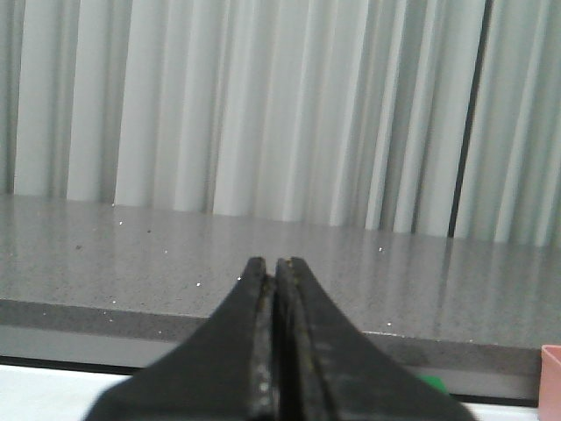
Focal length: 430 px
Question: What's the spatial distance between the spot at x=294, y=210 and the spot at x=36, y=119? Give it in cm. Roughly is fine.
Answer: I'd say 74 cm.

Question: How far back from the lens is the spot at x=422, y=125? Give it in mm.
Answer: Depth: 1182 mm.

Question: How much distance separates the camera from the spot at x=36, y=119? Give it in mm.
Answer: Around 1179 mm.

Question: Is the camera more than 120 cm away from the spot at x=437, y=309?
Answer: No

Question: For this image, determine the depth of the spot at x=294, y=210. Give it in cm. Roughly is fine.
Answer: Around 121 cm.

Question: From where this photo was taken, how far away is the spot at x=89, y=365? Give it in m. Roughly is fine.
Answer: It's 0.61 m away.

